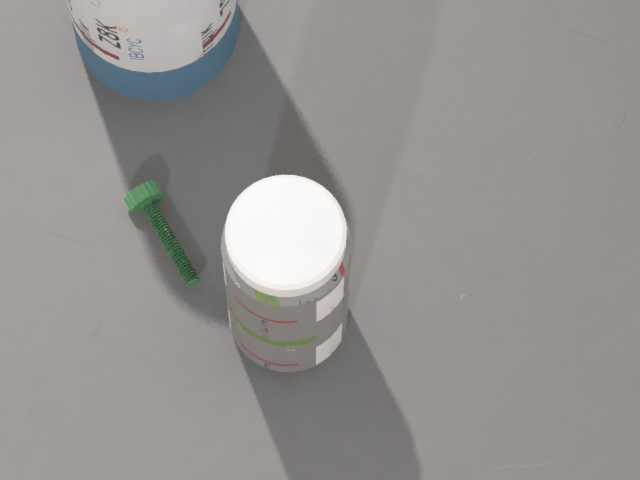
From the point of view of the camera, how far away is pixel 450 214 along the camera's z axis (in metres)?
1.251

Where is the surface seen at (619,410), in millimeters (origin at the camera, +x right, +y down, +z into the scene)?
(152, 87, 1218)

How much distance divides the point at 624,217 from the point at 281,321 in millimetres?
219

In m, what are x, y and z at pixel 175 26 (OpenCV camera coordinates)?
(-0.071, -0.105, 1.184)

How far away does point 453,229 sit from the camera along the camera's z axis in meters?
1.249

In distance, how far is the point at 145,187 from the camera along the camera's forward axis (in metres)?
1.235

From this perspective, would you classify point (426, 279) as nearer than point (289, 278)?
No

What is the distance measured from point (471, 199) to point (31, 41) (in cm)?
25.0

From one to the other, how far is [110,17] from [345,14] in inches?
6.41

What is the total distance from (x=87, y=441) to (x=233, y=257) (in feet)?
0.551

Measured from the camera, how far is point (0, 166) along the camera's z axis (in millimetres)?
1259

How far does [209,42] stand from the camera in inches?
48.33

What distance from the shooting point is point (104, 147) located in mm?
1263

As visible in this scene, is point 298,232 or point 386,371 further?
point 386,371

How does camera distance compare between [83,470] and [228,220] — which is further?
[83,470]

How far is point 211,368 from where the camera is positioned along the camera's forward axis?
4.018 ft

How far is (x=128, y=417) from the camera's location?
47.88 inches
